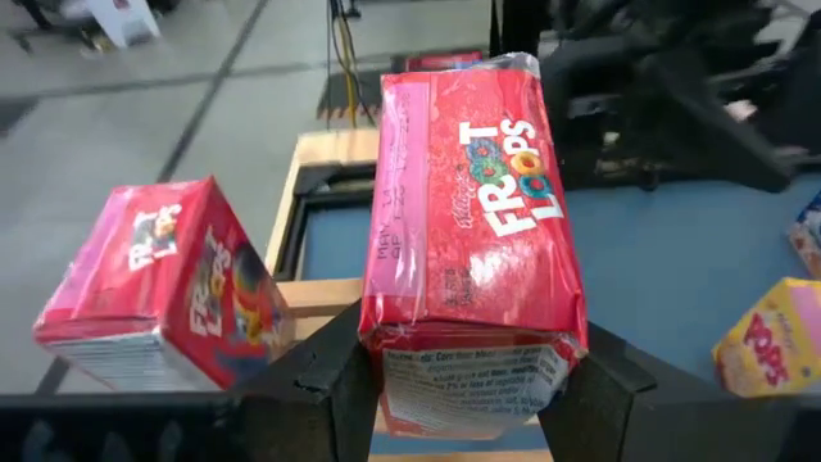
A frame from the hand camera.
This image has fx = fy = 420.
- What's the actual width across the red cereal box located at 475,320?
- I'd say 1.4 inches.
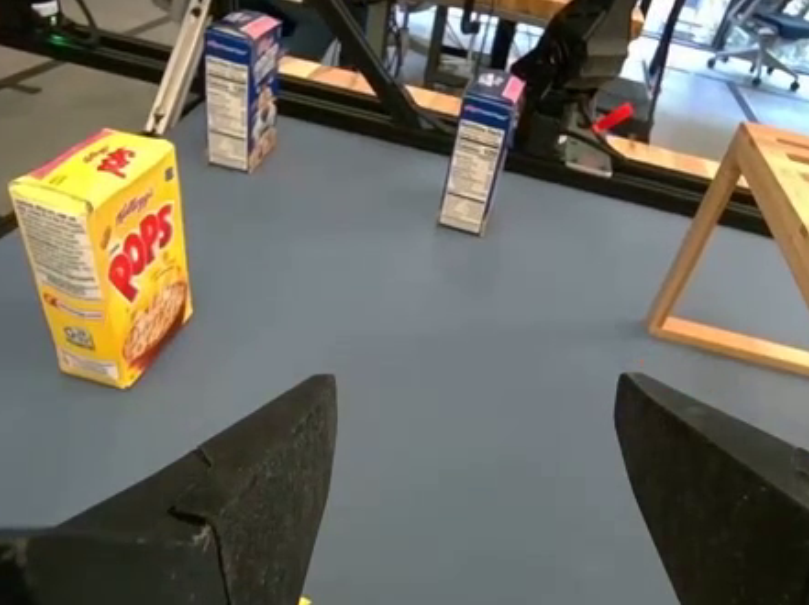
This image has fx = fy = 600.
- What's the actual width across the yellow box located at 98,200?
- I'd say 3.1 inches.
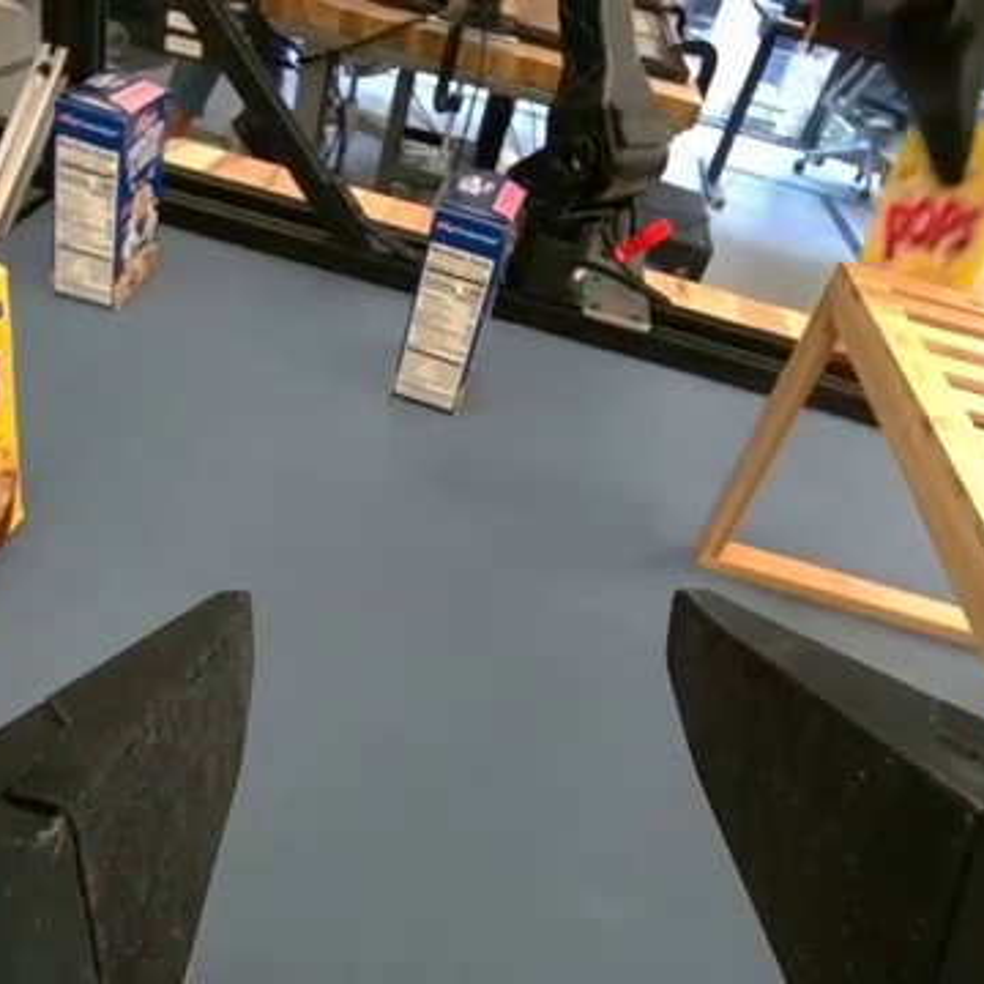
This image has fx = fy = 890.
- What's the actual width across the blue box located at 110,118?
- I'd say 2.5 inches.
